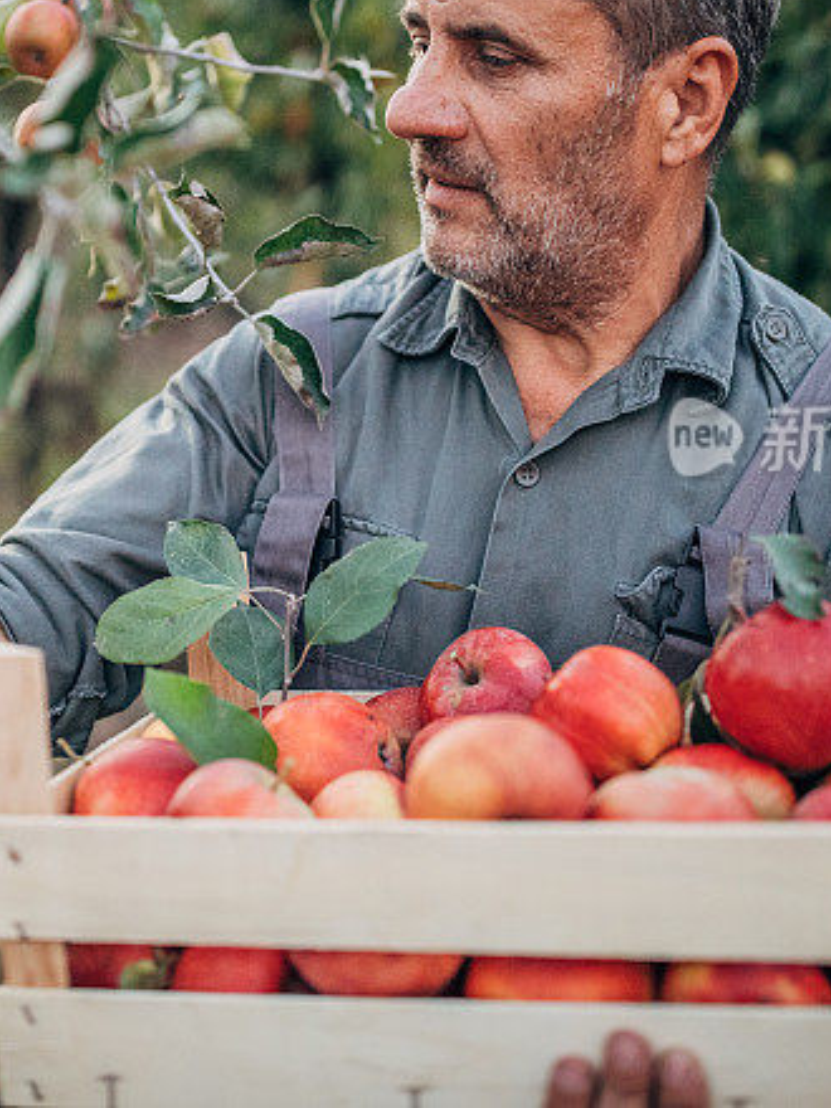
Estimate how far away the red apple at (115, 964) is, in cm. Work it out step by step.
Edges: (65, 958), (155, 958)
Real size ~ 5.8 cm
Size in the image = 155 - 65 = 90 px
Focal length ~ 1590 px
Depth = focal length * real size / size in the image = 1590 * 5.8 / 90 = 102.5 cm
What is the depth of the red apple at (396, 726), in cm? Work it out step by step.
Edges: (378, 694), (404, 765)
Real size ~ 6.6 cm
Size in the image = sqrt((404 - 378)**2 + (765 - 694)**2) = 76 px
Depth = focal length * real size / size in the image = 1590 * 6.6 / 76 = 138.1 cm
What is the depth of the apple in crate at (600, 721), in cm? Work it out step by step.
Edges: (565, 662), (659, 759)
Real size ~ 9.6 cm
Size in the image = sqrt((659 - 565)**2 + (759 - 662)**2) = 135 px
Depth = focal length * real size / size in the image = 1590 * 9.6 / 135 = 113.1 cm
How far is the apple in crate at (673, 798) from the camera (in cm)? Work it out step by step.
Edges: (591, 805), (754, 808)
Real size ~ 10.1 cm
Size in the image = sqrt((754 - 591)**2 + (808 - 805)**2) = 163 px
Depth = focal length * real size / size in the image = 1590 * 10.1 / 163 = 98.5 cm
